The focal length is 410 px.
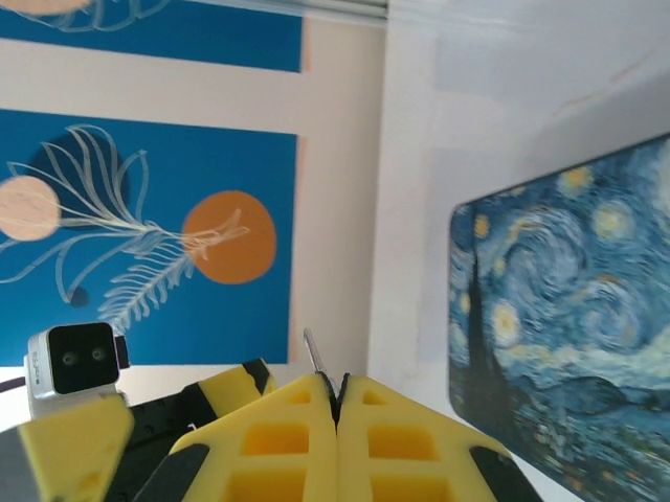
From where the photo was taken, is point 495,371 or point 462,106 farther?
point 462,106

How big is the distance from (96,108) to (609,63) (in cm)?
70.8

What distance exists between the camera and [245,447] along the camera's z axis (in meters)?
0.066

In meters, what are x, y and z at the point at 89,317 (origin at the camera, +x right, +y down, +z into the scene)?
(-0.405, 0.110, 0.679)

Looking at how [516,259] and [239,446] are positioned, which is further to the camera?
[516,259]

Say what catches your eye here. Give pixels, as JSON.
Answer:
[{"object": "key", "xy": [312, 354]}]

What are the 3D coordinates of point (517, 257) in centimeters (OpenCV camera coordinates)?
(8.8, 0.3, 19.5)

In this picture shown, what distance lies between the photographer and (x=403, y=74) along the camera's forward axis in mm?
579

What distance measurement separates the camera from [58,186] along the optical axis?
661 mm

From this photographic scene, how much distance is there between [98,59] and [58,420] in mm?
687

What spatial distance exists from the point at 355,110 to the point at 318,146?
0.313 feet

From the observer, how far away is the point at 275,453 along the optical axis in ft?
0.241

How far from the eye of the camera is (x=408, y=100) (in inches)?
21.90

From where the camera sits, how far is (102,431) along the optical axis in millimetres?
164

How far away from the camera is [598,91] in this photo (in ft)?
0.802

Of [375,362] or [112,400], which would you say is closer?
[112,400]

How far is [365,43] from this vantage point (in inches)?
29.21

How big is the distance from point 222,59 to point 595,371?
0.726 m
